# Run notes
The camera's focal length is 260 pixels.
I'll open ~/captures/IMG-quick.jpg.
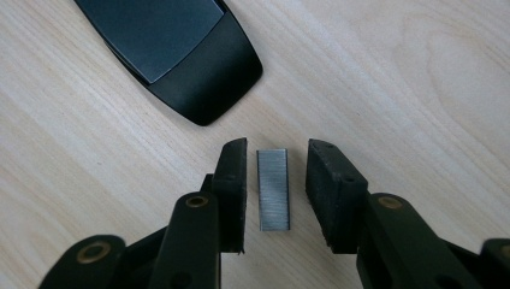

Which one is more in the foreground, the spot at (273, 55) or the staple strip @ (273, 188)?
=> the staple strip @ (273, 188)
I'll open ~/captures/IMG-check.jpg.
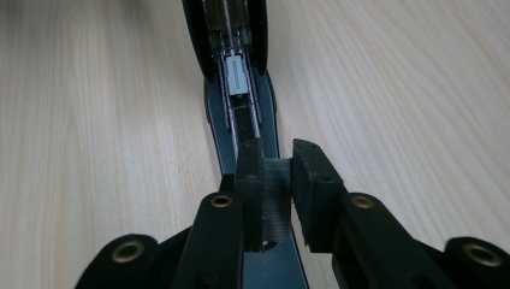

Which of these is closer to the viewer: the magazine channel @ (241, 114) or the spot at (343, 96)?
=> the magazine channel @ (241, 114)
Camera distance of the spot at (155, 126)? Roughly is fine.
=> 21cm
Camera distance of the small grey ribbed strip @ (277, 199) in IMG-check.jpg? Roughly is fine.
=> 10cm
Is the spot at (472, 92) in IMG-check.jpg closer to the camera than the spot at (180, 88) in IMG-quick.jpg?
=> no
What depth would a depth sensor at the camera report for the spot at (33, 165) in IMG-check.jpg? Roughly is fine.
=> 20cm
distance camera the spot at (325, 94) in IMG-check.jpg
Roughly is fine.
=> 21cm
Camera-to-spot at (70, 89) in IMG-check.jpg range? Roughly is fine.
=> 22cm
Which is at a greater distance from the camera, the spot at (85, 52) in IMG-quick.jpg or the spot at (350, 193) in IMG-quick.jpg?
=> the spot at (85, 52) in IMG-quick.jpg
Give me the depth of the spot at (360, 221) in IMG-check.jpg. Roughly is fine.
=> 6cm
